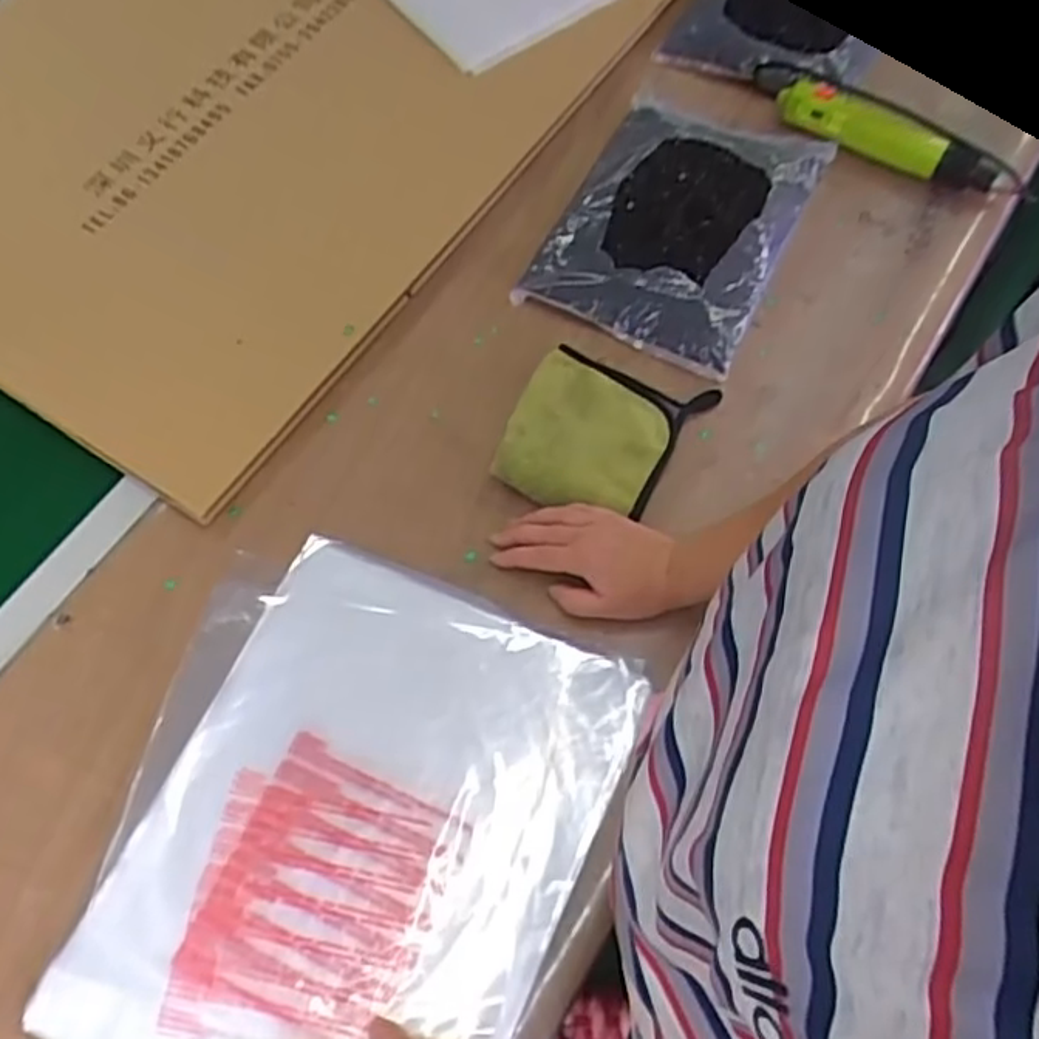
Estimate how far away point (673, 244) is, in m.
0.843
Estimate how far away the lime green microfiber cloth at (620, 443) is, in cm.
77.3
